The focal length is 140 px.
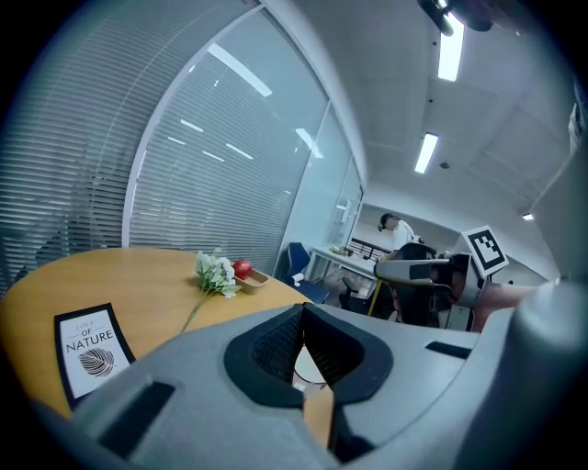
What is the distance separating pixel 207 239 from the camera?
705 millimetres

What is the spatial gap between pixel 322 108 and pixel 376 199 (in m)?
3.288

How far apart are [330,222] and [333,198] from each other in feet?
1.267

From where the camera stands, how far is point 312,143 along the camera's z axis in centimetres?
116.8

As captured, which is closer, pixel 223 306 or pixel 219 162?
pixel 223 306

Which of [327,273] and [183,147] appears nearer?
[183,147]

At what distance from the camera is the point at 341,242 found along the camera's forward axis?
125.58 inches

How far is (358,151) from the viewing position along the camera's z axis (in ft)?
7.175

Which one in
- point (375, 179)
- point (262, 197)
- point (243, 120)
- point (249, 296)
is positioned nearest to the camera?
point (249, 296)

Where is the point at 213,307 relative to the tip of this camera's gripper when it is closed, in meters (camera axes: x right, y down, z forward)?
(-0.246, 0.153, 0.223)

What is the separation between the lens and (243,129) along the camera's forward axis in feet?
2.100

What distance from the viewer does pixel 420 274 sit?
0.460ft

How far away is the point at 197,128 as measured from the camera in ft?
1.522

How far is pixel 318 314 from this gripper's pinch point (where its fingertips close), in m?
0.024

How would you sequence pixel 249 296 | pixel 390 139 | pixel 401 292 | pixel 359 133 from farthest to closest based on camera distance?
pixel 390 139 → pixel 359 133 → pixel 249 296 → pixel 401 292

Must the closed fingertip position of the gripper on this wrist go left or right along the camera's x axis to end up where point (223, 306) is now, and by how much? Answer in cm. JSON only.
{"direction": "left", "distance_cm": 22.6}

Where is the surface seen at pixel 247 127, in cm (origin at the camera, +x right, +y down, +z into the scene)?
(-28.7, -62.4, 65.1)

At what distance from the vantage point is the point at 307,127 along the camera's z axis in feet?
3.373

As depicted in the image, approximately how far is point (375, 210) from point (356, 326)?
470.6 cm

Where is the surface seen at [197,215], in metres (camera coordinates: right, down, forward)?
(-0.517, -0.105, 0.619)

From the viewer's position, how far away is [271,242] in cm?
118.2

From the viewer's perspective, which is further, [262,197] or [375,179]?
[375,179]

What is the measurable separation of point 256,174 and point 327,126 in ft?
3.521

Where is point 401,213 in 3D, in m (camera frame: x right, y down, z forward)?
(2.938, -0.628, 3.358)

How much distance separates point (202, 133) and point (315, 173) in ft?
3.577

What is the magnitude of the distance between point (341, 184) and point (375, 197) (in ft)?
7.410

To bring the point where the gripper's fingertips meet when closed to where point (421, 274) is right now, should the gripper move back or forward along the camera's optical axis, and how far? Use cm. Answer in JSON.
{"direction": "forward", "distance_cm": 2.9}
